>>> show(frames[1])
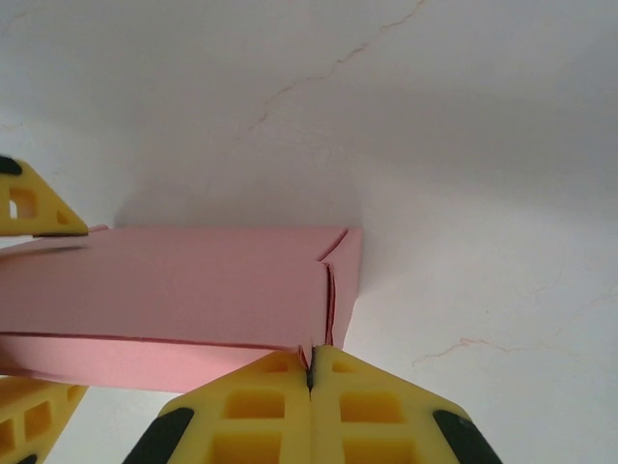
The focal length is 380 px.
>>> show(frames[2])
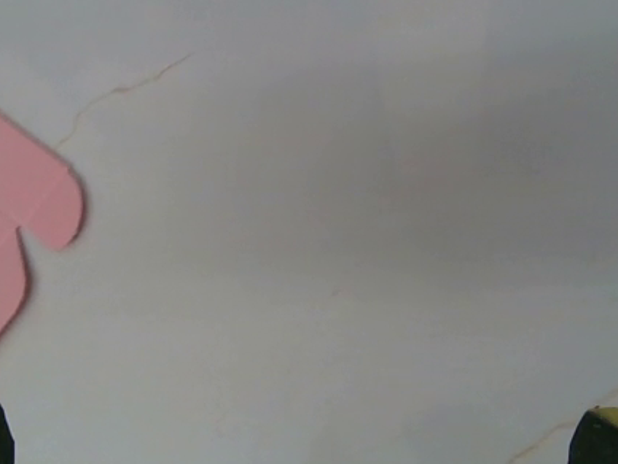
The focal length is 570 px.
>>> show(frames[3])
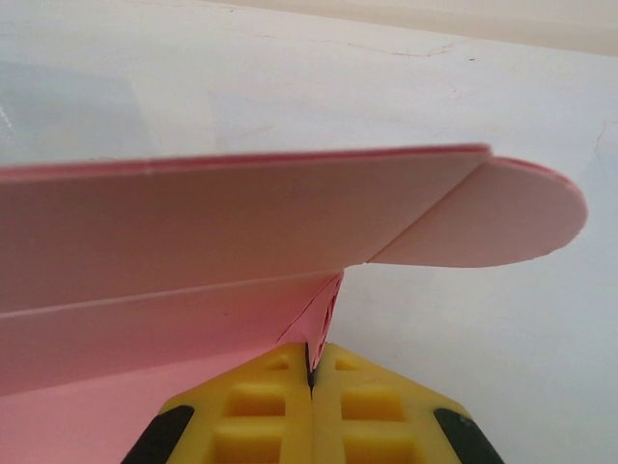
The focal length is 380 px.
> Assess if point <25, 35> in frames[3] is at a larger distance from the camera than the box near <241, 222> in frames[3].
yes
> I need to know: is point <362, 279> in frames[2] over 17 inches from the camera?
no
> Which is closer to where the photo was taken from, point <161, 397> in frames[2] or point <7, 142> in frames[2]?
point <161, 397> in frames[2]
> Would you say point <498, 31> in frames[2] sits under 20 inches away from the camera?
yes
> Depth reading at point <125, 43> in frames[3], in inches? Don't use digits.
fifteen inches
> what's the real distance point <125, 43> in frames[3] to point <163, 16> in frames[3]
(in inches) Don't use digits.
three inches
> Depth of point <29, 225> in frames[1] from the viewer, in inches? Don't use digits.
five inches
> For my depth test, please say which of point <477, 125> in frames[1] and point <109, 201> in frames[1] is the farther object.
point <109, 201> in frames[1]
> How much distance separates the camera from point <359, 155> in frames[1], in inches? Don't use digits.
eight inches
